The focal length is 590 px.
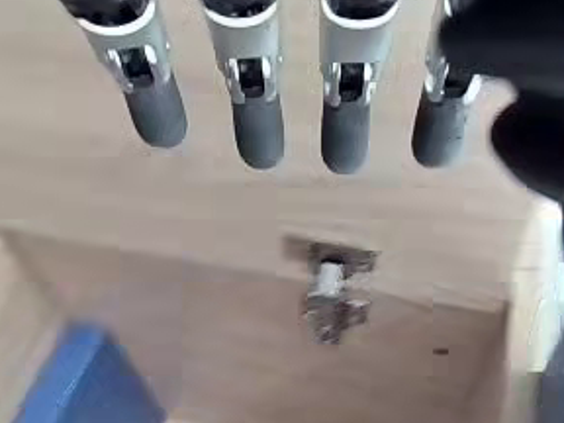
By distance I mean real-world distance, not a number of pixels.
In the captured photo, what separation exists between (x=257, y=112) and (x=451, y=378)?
0.31 meters

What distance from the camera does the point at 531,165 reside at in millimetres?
90

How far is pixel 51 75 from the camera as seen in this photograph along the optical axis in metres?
0.35

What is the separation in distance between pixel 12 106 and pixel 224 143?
13.3 centimetres

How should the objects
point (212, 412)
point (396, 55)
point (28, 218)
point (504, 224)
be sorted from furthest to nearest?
point (212, 412) > point (28, 218) > point (504, 224) > point (396, 55)

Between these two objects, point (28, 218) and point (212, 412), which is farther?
point (212, 412)

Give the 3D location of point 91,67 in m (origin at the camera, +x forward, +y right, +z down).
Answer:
(0.335, -0.101, -0.076)

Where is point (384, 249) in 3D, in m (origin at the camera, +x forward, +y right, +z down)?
(0.343, 0.061, 0.023)

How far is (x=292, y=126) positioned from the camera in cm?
31.2

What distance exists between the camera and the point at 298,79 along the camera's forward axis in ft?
0.97

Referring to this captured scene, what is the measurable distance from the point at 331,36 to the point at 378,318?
0.942ft

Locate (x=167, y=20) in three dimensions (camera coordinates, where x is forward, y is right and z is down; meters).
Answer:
(0.301, -0.054, -0.091)

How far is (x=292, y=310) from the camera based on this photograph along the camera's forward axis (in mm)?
409

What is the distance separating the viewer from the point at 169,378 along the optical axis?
54.2cm

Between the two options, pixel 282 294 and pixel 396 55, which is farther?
pixel 282 294

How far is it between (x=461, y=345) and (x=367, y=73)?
0.28 m

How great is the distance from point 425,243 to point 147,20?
8.89 inches

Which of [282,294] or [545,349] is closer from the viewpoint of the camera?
[545,349]

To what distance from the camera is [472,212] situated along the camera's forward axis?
30.8 centimetres

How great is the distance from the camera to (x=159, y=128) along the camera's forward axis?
0.613 feet

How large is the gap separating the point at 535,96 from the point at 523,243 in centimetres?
24.6

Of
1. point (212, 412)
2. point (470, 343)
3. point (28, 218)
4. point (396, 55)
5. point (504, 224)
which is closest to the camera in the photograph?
point (396, 55)

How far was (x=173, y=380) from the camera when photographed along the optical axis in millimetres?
543
